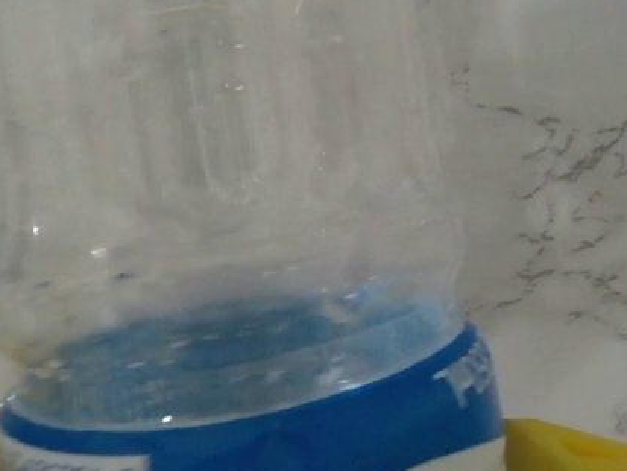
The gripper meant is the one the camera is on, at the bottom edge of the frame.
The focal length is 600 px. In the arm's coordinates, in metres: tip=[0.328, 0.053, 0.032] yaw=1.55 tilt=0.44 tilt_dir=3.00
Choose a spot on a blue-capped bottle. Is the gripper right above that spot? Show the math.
Blue-capped bottle: pixel (185, 41)
Going straight down, the gripper lands at: (255, 448)
Gap right in the image ~ -0.012 m
Gap up in the image ~ 0.070 m
Image right, in the arm's axes = (cos(yaw), sin(yaw)) = (cos(1.55), sin(1.55)) = (0.021, 1.000)
Image up, in the arm's axes = (-sin(yaw), cos(yaw)) = (-1.000, 0.021)
Move = gap right * image right + gap up * image up = -0.012 * (0.021, 1.000) + 0.070 * (-1.000, 0.021) = (-0.070, -0.011) m
Goal = tip + move = (0.328, 0.053) + (-0.070, -0.011) = (0.258, 0.042) m
Length of the move = sqrt((-0.070)**2 + (-0.011)**2) = 0.071 m
Lined up (within 0.02 m)? 0.071 >= 0.02, so no
